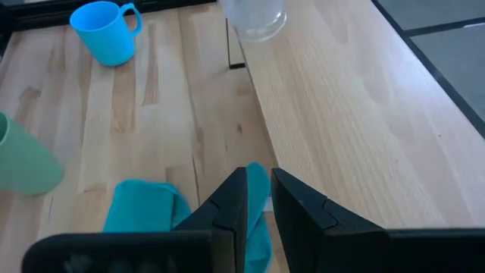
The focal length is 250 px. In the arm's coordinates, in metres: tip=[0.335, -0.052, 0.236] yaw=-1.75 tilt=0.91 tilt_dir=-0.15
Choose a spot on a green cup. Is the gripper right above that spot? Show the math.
Green cup: pixel (31, 169)
Spot straight below the gripper: (256, 246)
Error right in the picture ≈ -0.293 m
Error up in the picture ≈ 0.088 m
Picture right, in the arm's axes = (cos(yaw), sin(yaw)) = (cos(-1.75), sin(-1.75)) = (-0.178, -0.984)
Picture up, in the arm's axes = (-sin(yaw), cos(yaw)) = (0.984, -0.178)
Move = error right * picture right + error up * picture up = -0.293 * (-0.178, -0.984) + 0.088 * (0.984, -0.178) = (0.139, 0.273) m
Target = tip + move = (0.335, -0.052) + (0.139, 0.273) = (0.474, 0.221) m
Length of the move = sqrt(0.139^2 + 0.273^2) = 0.306 m
Lined up (within 0.02 m)? 0.306 >= 0.02, so no
